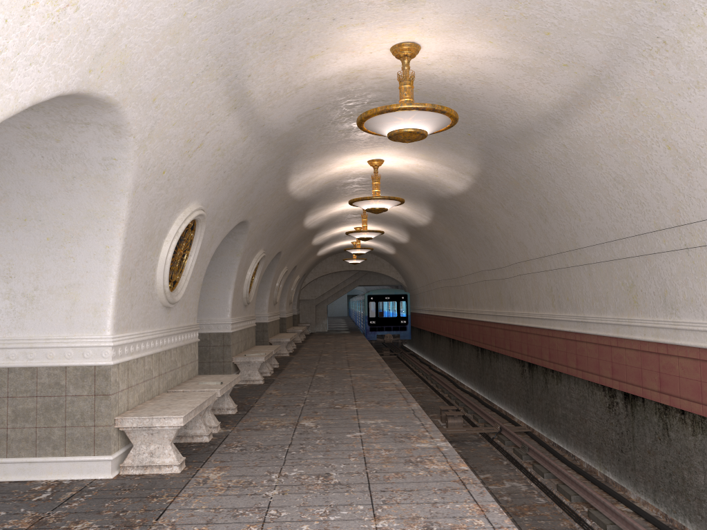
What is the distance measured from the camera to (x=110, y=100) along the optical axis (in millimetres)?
4076

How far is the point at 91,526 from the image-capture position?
4146 millimetres

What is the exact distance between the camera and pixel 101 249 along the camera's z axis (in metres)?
5.34

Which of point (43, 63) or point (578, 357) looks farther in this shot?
point (578, 357)

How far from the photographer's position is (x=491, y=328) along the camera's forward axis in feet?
47.1

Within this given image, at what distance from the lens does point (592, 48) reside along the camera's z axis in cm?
526

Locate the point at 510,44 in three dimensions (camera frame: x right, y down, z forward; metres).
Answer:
(1.47, -2.07, 5.75)

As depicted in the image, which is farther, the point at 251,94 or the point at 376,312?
the point at 376,312

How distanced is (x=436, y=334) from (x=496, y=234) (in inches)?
460

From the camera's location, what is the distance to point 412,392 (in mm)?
17743

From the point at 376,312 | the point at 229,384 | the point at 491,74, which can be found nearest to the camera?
the point at 491,74

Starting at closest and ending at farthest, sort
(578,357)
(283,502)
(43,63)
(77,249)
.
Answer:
1. (43,63)
2. (283,502)
3. (77,249)
4. (578,357)

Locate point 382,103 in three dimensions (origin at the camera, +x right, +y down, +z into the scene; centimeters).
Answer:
(37, -205, 780)

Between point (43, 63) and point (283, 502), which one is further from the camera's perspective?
point (283, 502)

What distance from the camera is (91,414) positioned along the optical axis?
5340 mm

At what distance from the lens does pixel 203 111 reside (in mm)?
5459

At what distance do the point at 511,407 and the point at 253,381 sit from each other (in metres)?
5.63

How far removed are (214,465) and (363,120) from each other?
3540 millimetres

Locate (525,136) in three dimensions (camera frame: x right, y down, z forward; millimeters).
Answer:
(2144, -1609, 7653)

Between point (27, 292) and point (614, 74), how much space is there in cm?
551

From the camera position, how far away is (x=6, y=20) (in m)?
2.82

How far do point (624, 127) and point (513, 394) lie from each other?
26.9 feet

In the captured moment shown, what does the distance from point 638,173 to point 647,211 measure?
18.5 inches
